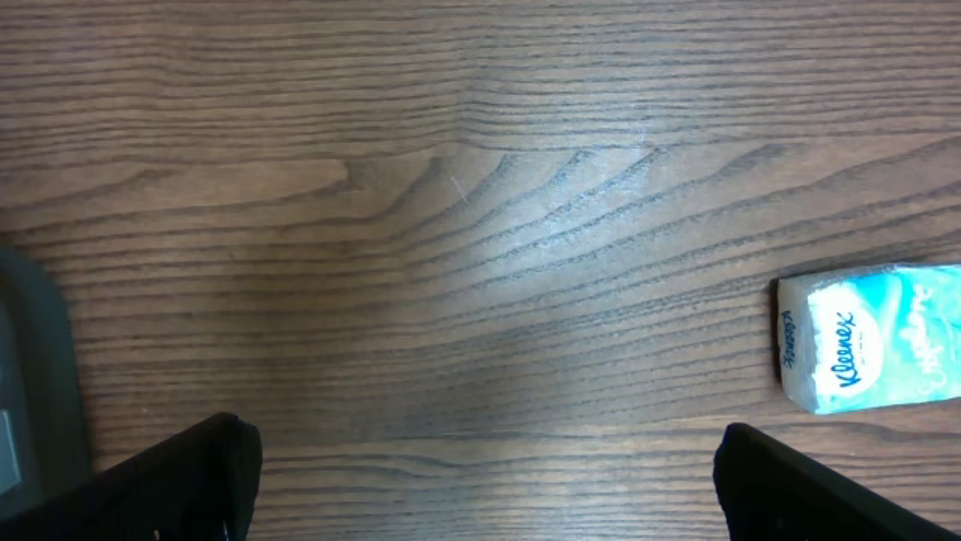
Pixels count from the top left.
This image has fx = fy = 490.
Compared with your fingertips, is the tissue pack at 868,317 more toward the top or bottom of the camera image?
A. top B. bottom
A
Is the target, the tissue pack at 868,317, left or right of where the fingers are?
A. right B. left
A
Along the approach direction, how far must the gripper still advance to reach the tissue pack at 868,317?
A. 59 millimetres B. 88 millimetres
B
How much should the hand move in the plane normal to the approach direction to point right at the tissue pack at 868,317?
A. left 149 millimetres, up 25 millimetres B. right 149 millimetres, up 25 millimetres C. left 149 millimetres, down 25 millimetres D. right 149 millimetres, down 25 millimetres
D
